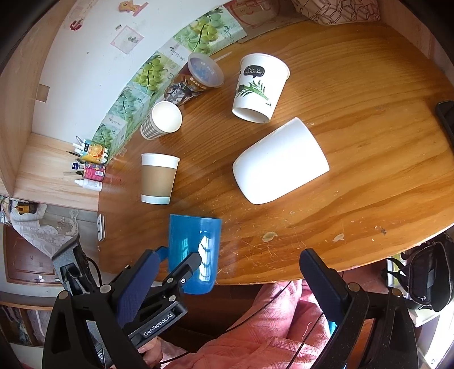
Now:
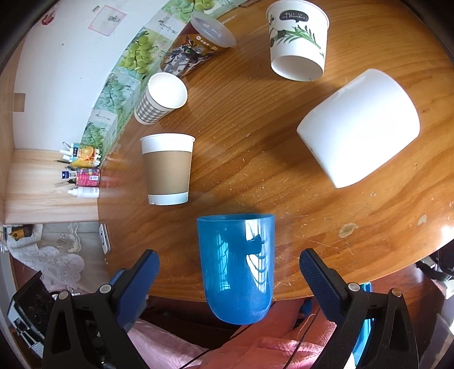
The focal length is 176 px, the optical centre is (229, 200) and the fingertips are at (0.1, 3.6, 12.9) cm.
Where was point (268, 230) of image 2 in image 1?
[215, 230]
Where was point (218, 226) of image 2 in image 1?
[184, 223]
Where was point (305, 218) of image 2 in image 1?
[240, 224]
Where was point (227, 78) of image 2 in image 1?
[211, 113]
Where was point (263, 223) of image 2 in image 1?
[212, 225]
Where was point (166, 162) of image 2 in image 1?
[157, 174]
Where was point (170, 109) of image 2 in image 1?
[166, 132]
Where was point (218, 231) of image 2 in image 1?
[183, 227]
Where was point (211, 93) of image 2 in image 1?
[198, 123]
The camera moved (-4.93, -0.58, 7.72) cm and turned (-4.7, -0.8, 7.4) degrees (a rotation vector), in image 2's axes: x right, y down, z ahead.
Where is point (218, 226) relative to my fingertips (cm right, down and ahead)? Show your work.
In image 1: (184, 223)
Lens distortion: too large to triangulate
Depth by eye ~ 12.8 cm
Right of the camera = (x - centre x) * depth / focal length = (218 - 229) * 12.8 / 176 = -0.8 cm
Down from the camera = (y - centre y) * depth / focal length = (226 - 200) * 12.8 / 176 = 1.9 cm
From the fingertips = (right, down, depth) - fingertips = (-0.8, 1.9, 12.8) - (0.1, 3.6, 12.9) = (-0.9, -1.7, -0.1) cm
Between the fingers? maybe
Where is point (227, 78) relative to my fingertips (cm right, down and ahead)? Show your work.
In image 1: (211, 113)
Lens distortion: too large to triangulate
Depth by eye ~ 19.9 cm
Right of the camera ~ -0.3 cm
Down from the camera ~ -16.8 cm
From the fingertips = (right, down, depth) - fingertips = (-0.3, -16.8, 19.9) - (0.1, 3.6, 12.9) = (-0.4, -20.4, 7.0) cm
Between the fingers? no
